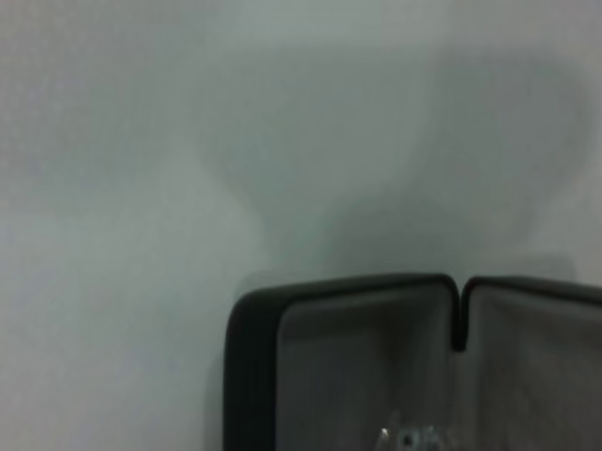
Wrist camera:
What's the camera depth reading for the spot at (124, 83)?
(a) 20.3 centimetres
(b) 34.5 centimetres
a

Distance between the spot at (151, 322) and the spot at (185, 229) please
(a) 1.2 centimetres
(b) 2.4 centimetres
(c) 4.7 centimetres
b

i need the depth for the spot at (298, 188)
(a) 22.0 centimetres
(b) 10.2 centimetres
a

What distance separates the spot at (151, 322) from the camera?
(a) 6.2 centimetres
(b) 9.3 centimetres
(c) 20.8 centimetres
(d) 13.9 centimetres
c

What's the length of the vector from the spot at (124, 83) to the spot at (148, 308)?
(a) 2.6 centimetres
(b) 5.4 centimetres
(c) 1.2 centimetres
b

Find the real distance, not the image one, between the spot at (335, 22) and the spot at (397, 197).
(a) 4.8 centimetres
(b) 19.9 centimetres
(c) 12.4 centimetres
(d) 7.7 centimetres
a

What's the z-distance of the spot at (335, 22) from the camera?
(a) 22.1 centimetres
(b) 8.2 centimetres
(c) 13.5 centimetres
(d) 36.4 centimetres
a

